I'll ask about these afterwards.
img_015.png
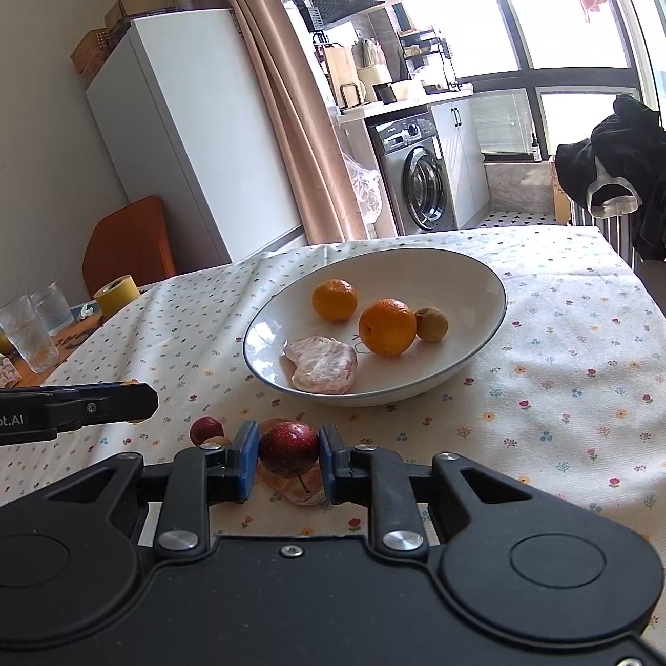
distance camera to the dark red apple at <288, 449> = 4.7 inches.
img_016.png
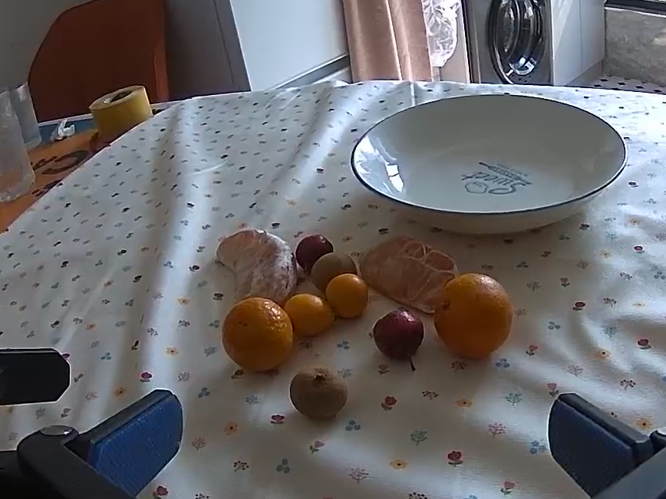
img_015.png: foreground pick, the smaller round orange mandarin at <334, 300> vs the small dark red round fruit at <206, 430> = The small dark red round fruit.
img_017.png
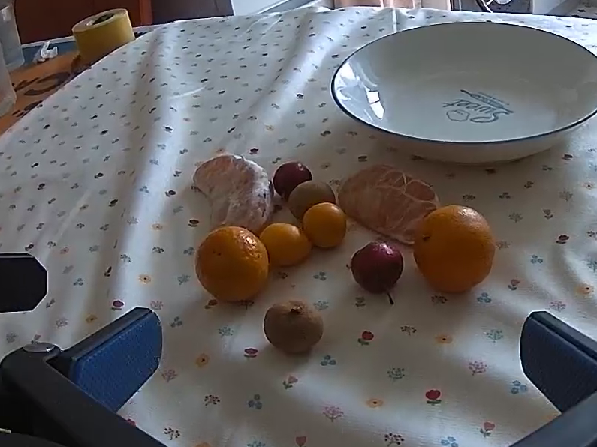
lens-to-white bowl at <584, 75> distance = 15.7 inches.
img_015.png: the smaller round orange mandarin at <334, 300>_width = 1.6 inches.
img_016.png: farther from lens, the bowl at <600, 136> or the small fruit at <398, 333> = The bowl.
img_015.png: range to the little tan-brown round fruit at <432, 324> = 10.6 inches.
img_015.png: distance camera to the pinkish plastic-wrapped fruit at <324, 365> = 10.0 inches.
